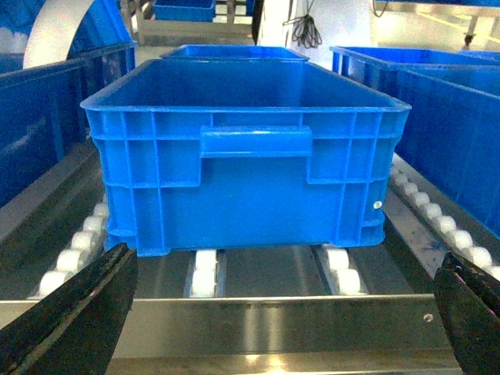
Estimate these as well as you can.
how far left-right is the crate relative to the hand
1.4 cm to the left
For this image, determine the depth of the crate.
36.2 cm
